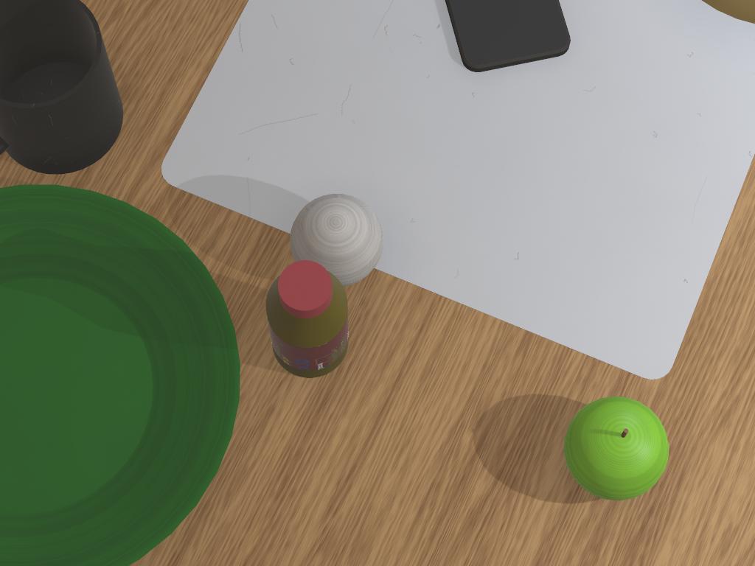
Query: Tell me the distance from the viewpoint to the bottle seen at (x=307, y=320).
Result: 89.7 cm.
Query: the depth at the ball seen at (x=338, y=236)?
Result: 94.3 cm.
Query: Estimate depth: pixel (x=532, y=26).
Result: 104.9 cm.
